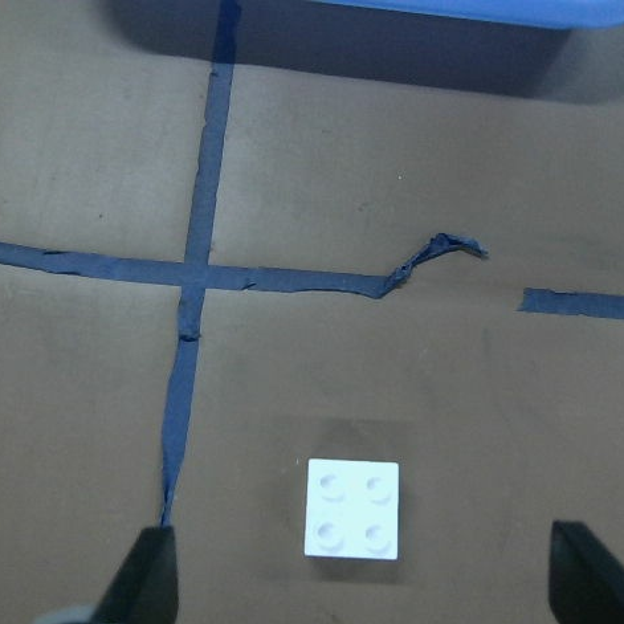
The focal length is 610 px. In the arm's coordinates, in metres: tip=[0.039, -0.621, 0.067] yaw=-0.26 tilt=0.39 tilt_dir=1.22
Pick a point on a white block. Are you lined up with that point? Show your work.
White block: pixel (351, 496)
Going straight down, the gripper lands at: (345, 534)
Gap right in the image ~ 0.002 m
Gap up in the image ~ 0.013 m
Image right, in the arm's axes = (cos(yaw), sin(yaw)) = (cos(-0.26), sin(-0.26)) = (0.966, -0.257)
Image up, in the arm's axes = (-sin(yaw), cos(yaw)) = (0.257, 0.966)
Move = gap right * image right + gap up * image up = 0.002 * (0.966, -0.257) + 0.013 * (0.257, 0.966) = (0.005, 0.012) m
New position = tip + move = (0.039, -0.621) + (0.005, 0.012) = (0.044, -0.609) m
Distance to move = sqrt(0.005**2 + 0.012**2) = 0.013 m
Lined up (within 0.02 m)? 0.013 < 0.02, so yes
